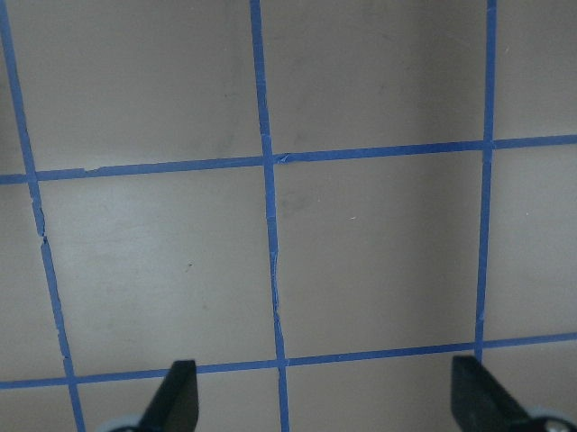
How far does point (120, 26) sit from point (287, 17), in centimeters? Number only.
16.1
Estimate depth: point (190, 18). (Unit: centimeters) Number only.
40.3
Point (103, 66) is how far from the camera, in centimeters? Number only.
40.8
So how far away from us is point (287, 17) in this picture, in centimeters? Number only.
40.8
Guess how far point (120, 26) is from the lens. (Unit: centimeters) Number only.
40.1
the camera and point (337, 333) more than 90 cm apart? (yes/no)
no
